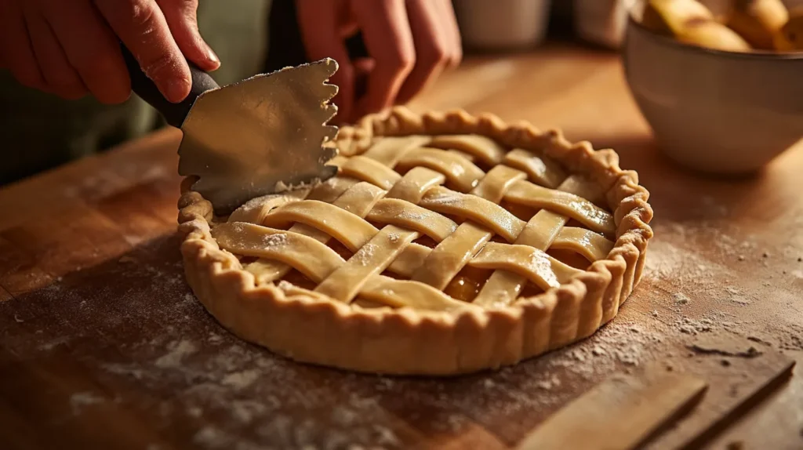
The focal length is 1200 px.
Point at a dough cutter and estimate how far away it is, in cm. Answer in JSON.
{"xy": [251, 131], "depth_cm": 62.9}
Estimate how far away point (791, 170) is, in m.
0.749
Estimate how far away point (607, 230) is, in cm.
63.2
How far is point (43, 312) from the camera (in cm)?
60.8
